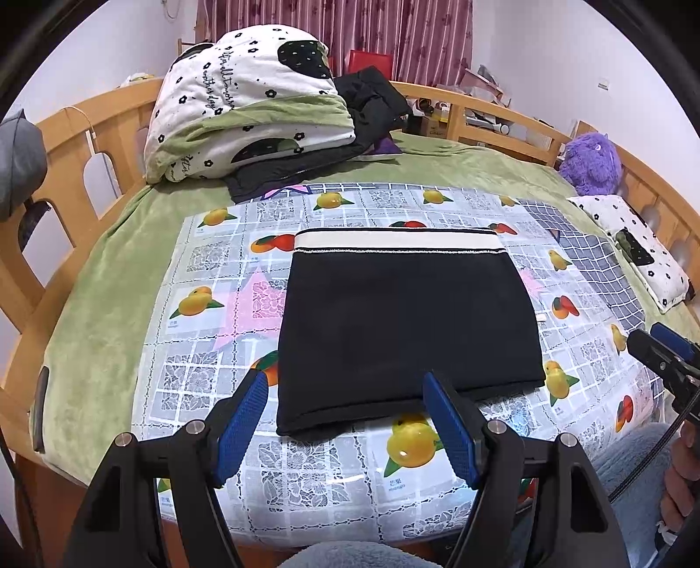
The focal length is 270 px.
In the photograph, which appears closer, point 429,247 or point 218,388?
point 218,388

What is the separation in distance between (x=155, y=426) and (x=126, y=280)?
31.2 cm

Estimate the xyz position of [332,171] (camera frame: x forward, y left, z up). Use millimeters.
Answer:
(683, 35, 365)

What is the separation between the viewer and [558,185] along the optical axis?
0.896 metres

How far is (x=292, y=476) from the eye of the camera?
8.56 inches

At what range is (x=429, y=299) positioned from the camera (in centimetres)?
32.2

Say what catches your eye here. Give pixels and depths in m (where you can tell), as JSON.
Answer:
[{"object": "purple plush toy", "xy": [590, 164]}, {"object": "fruit-print plastic sheet", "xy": [306, 471], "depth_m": 0.222}, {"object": "rolled floral quilt", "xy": [249, 109], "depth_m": 0.498}, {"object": "floral pillow", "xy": [634, 249]}]

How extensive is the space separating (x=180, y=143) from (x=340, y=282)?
605 mm

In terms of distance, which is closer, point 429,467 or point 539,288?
point 429,467

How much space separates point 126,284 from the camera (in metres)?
0.378

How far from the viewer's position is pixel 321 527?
186 mm

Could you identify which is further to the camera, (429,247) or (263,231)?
(263,231)

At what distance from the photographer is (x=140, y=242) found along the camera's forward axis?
18.30 inches

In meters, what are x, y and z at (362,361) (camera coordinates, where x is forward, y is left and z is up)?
(0.266, -0.017, -0.058)

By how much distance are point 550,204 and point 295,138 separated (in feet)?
2.857

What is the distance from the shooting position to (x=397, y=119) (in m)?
0.704

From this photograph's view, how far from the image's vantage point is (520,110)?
1.394 meters

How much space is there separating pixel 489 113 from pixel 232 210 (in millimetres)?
1153
